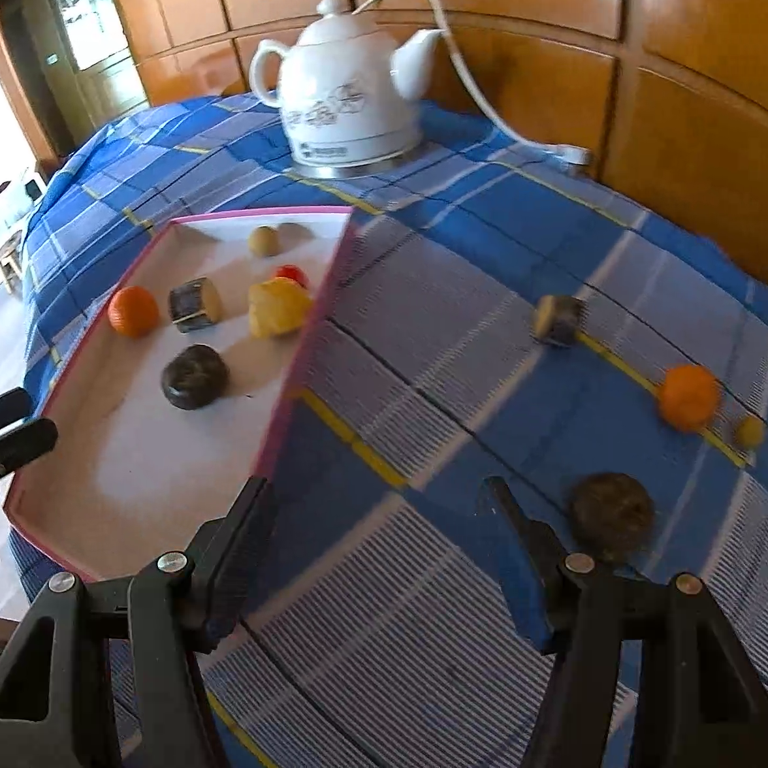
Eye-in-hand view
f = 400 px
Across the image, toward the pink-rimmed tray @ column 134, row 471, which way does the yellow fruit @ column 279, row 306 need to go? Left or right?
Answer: left
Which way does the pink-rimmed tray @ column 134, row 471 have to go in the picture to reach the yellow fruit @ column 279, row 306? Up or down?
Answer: up
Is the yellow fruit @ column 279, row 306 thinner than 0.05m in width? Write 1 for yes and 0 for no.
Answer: 1
